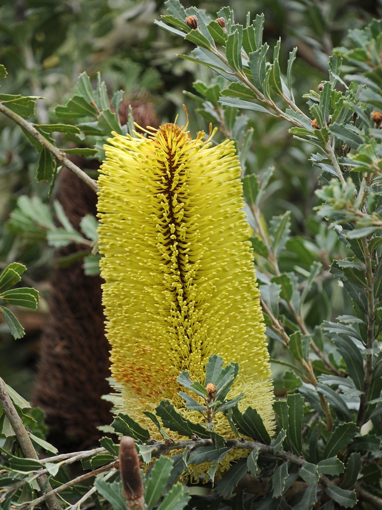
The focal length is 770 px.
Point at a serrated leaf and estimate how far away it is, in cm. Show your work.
Position in the image: (295, 421)
Edge pixels: (295, 393), (295, 454)
Apparent size = 454 − 393 = 61 px
Physical size ≈ 3.5 cm
Depth = focal length × physical size ÷ apparent size = 770 × 3.5 ÷ 61 = 44.2 cm
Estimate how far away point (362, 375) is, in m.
0.476
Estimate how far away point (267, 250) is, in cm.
56.7
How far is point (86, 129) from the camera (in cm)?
52.5
